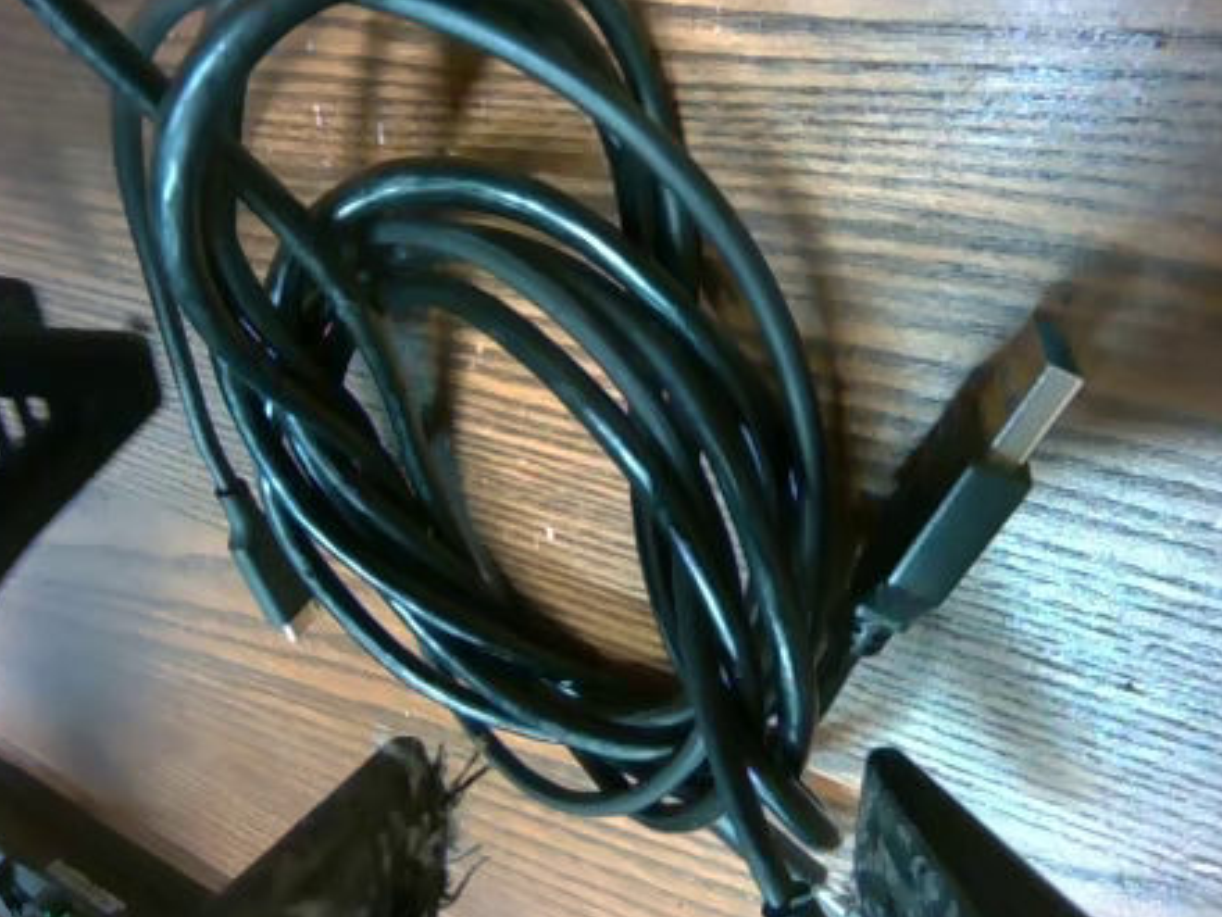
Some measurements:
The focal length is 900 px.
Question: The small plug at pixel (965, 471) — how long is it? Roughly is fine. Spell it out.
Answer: forty-one millimetres

